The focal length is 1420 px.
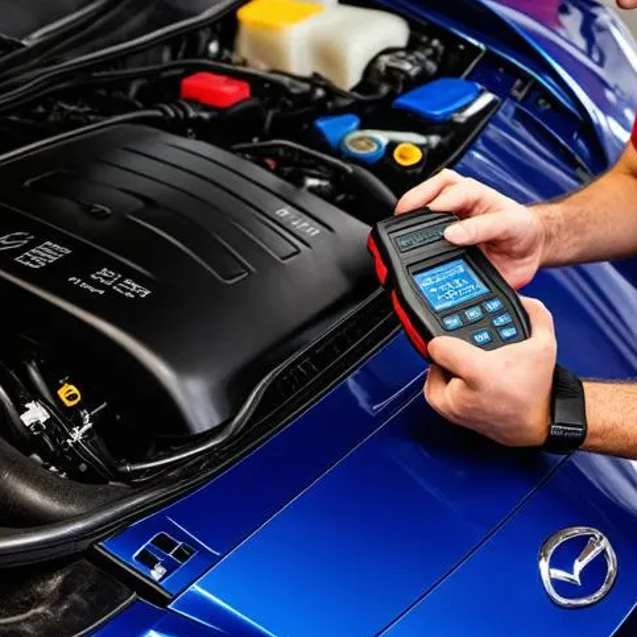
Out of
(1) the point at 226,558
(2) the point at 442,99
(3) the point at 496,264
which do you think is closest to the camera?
(1) the point at 226,558

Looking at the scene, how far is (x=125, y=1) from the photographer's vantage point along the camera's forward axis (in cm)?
208

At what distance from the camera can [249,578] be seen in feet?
4.40

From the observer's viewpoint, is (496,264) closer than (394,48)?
Yes

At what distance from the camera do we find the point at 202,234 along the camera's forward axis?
169 centimetres

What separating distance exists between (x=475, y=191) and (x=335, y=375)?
10.0 inches

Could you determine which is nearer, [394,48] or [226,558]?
[226,558]

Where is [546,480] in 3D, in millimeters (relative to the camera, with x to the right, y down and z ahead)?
(242, 172, 1528)

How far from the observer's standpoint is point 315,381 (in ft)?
5.17

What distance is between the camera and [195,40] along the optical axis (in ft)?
7.39

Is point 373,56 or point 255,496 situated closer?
point 255,496

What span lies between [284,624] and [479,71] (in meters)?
1.16

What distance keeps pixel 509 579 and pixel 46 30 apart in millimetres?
1010

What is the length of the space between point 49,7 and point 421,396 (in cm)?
83

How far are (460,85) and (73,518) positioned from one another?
3.44 feet

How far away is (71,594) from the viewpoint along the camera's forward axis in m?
1.34

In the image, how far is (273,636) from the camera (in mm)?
1301

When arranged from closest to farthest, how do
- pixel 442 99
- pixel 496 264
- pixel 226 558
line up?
pixel 226 558 < pixel 496 264 < pixel 442 99

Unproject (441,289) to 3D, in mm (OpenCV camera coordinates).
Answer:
(123, -29, 1429)

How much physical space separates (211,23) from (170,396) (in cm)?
84

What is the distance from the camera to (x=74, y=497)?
55.8 inches

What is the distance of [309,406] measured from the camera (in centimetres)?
154

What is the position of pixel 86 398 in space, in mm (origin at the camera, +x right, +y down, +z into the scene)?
(-254, 88, 1559)
